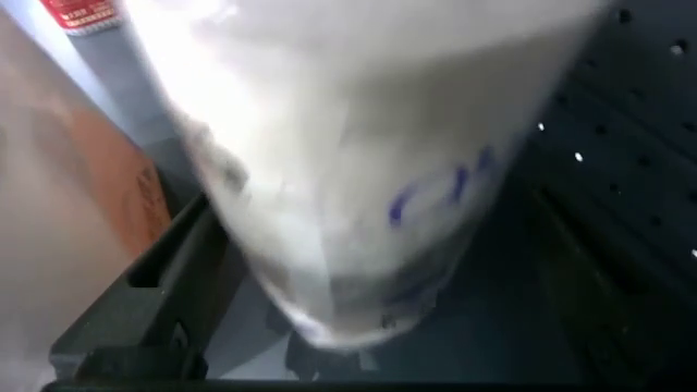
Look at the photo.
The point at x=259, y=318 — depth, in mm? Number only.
172
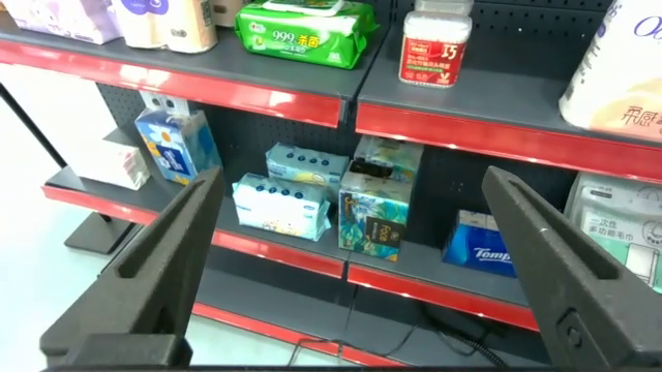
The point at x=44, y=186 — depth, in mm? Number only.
882
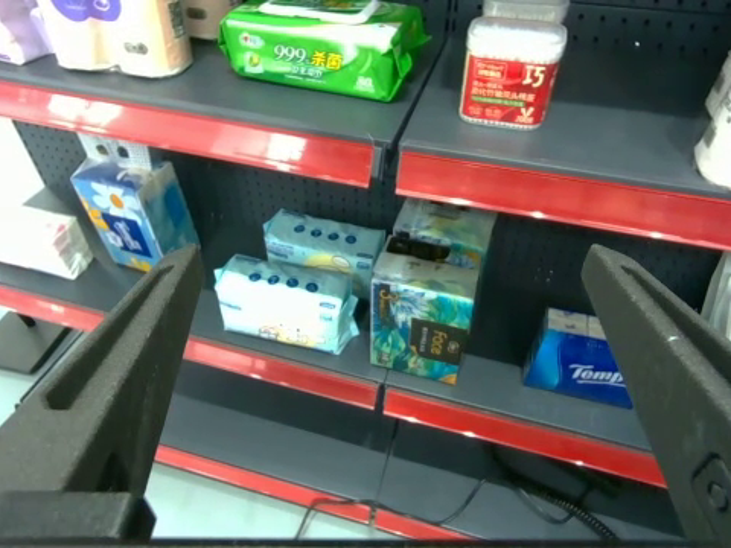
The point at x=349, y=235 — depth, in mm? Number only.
782
